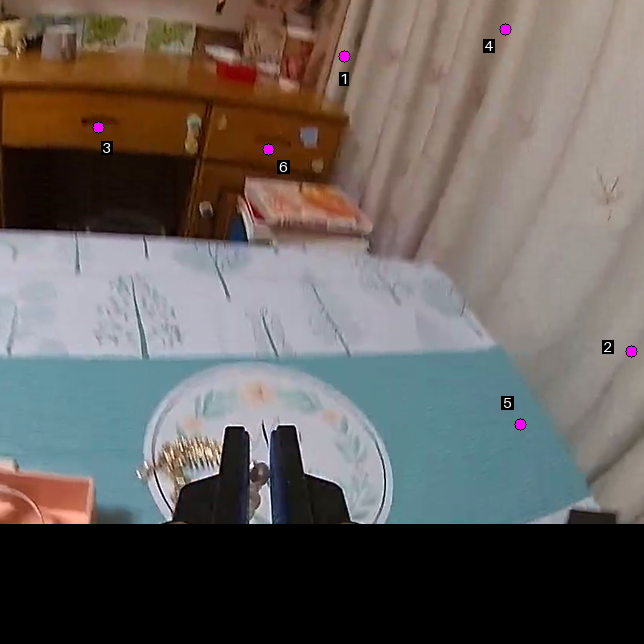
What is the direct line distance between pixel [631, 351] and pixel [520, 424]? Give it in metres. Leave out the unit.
0.184
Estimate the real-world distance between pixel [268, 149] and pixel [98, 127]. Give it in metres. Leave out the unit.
0.413
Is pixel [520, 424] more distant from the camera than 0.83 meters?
Nope.
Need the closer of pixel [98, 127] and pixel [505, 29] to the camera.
pixel [505, 29]
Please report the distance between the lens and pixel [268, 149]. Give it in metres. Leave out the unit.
1.154
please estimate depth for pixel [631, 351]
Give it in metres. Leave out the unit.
0.502
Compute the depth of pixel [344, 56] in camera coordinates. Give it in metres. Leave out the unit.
1.245
